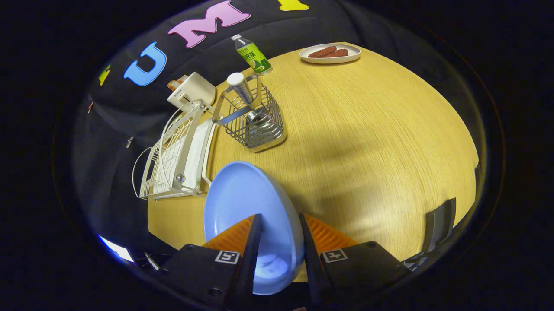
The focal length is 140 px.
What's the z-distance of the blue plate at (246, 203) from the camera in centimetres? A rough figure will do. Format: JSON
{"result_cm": 17}
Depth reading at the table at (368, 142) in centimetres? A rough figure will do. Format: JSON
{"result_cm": 16}
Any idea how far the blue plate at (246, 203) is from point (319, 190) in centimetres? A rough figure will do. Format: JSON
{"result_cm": 9}
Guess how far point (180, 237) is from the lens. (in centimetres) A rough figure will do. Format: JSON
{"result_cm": 24}
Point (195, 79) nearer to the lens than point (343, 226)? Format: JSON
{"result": false}
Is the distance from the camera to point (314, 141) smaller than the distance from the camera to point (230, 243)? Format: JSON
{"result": false}
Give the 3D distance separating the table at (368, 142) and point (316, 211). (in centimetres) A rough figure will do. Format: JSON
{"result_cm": 12}
